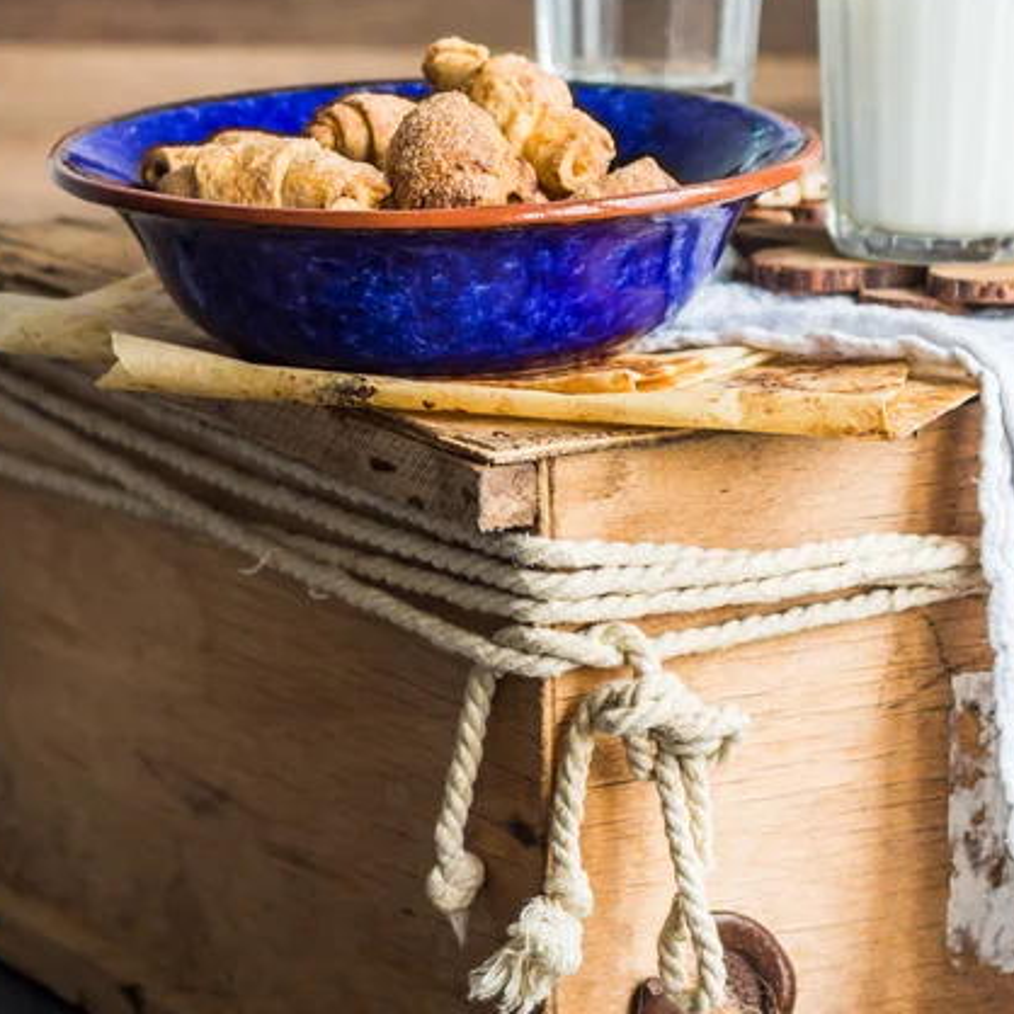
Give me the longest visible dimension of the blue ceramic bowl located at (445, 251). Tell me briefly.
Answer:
Best guess, 178 mm.
